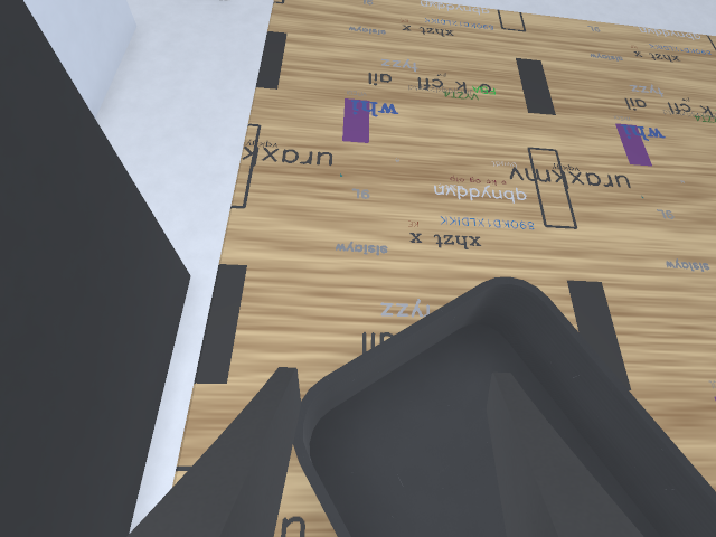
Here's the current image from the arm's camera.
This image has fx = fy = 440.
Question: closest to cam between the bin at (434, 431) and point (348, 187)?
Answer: the bin at (434, 431)

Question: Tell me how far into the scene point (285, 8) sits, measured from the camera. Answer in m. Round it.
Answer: roughly 0.50 meters

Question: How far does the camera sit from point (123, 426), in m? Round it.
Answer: roughly 0.88 meters

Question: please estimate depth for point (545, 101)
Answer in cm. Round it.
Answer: roughly 45 centimeters

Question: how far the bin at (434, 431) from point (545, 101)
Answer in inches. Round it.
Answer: roughly 14 inches

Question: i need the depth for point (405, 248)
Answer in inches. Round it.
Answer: roughly 14 inches

